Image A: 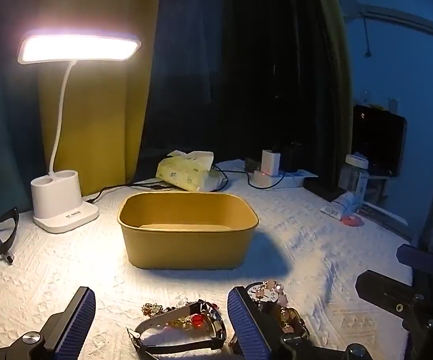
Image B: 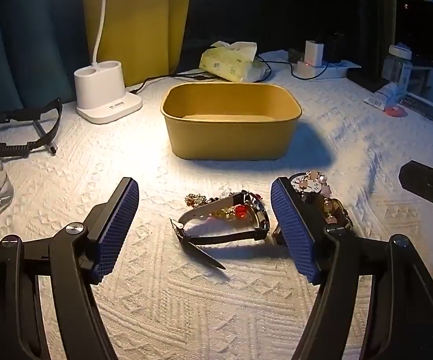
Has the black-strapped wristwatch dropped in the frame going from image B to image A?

yes

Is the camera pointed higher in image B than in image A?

no

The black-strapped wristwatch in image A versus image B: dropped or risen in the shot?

dropped

